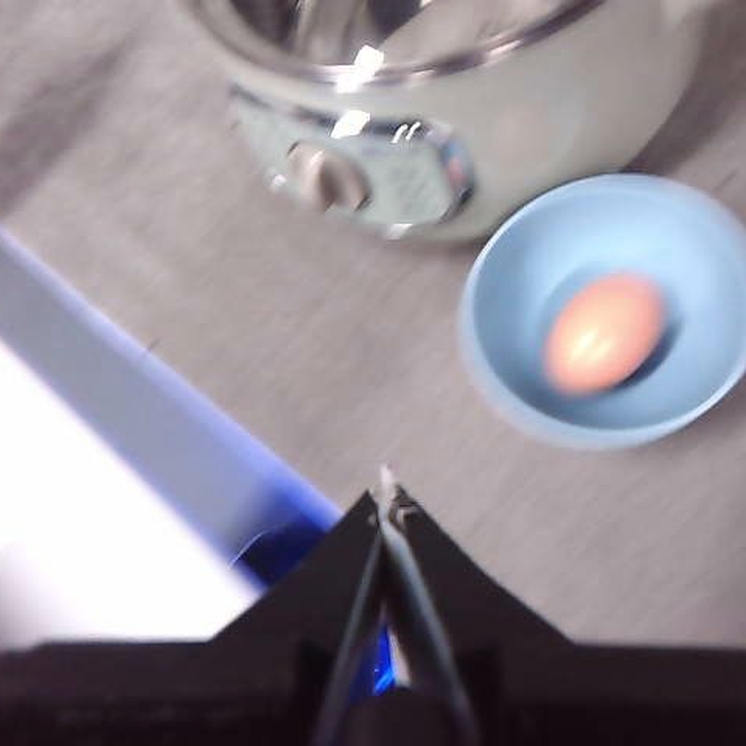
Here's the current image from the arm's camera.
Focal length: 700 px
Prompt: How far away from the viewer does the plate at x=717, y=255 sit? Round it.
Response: 30 cm.

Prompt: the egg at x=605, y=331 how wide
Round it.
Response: 4 cm.

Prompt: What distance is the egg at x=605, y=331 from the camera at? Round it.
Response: 31 cm.

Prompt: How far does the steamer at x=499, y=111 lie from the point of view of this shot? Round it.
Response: 28 cm.

